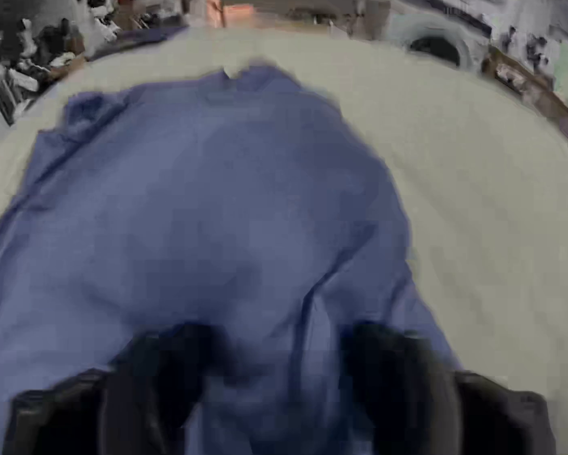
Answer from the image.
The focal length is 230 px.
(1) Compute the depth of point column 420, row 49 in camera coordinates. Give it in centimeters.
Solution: It's roughly 79.3 cm from the lens.
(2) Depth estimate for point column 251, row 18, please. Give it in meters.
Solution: Maybe 1.106 m.
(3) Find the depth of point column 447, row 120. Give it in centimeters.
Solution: It's roughly 22.7 cm from the lens.
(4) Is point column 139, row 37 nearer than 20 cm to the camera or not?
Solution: no
